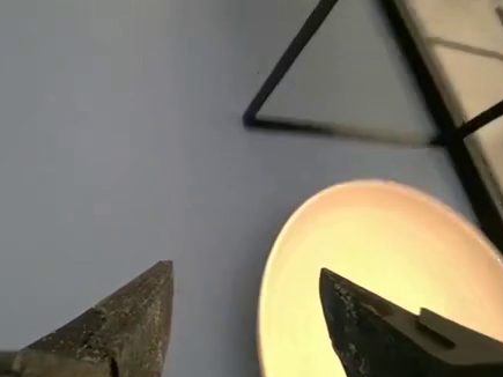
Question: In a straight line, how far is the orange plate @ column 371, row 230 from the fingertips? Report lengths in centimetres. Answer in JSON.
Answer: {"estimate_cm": 16.5}

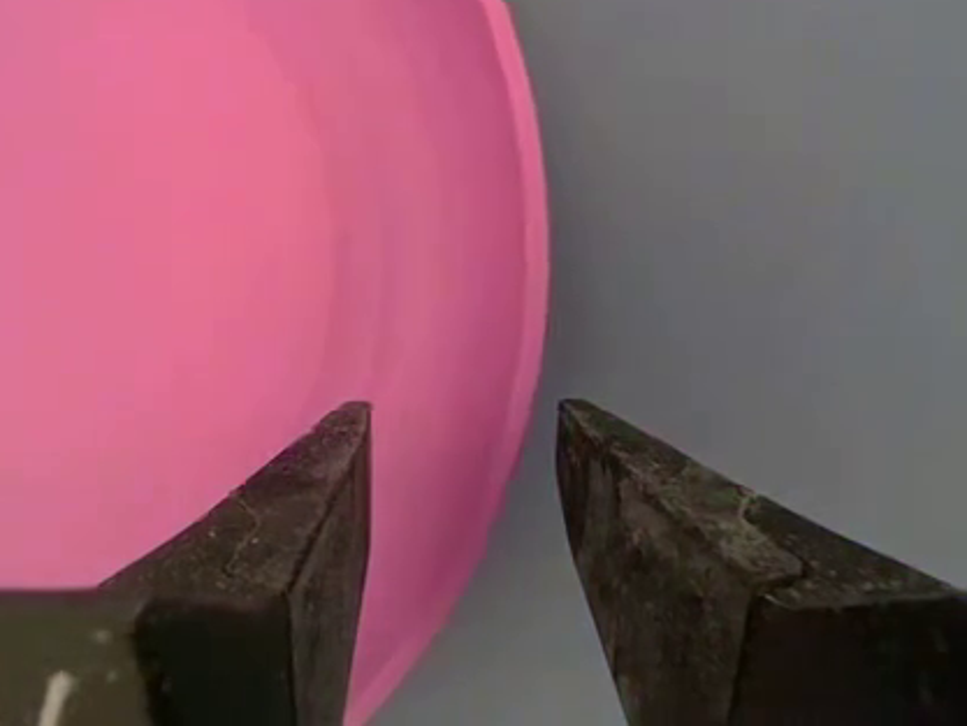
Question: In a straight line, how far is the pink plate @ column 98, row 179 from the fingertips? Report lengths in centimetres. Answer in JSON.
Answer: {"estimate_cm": 8.9}

